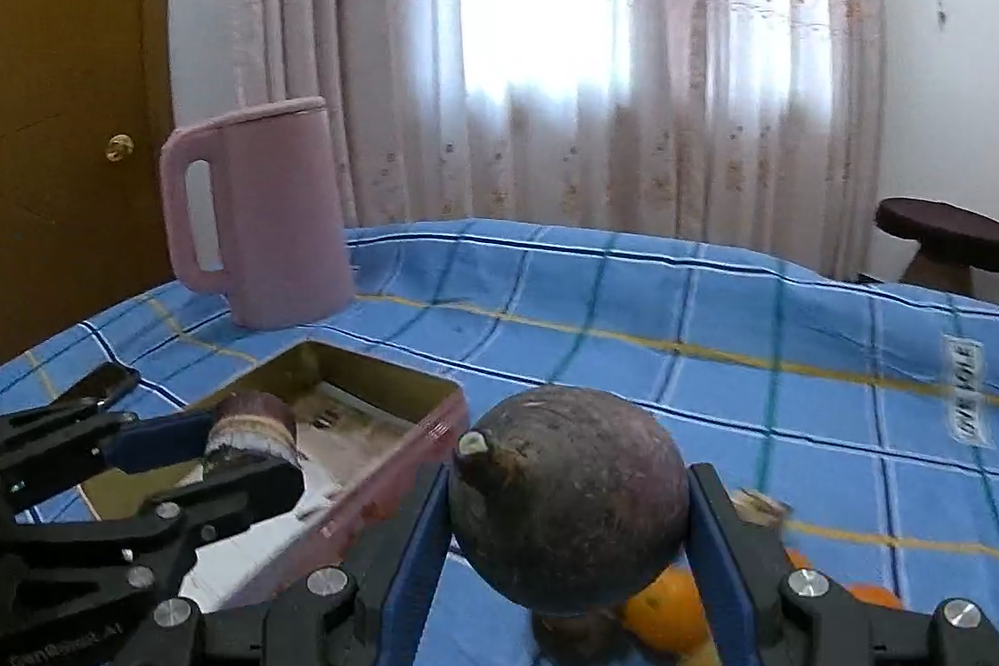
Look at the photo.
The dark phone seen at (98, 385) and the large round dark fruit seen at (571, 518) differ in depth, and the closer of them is the large round dark fruit.
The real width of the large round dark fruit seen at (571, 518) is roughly 2 inches.
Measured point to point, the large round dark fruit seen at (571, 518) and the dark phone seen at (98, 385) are 20 inches apart.
